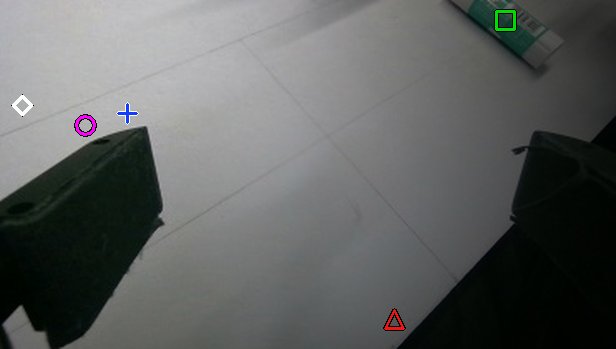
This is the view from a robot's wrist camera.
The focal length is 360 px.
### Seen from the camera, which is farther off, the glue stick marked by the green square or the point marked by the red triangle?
the glue stick marked by the green square

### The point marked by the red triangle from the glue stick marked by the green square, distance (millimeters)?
238 mm

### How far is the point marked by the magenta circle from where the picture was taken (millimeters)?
195 mm

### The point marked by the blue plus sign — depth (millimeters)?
202 mm

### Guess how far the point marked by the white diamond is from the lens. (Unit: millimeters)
195 mm

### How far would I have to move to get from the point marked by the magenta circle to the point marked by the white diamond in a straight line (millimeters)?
35 mm

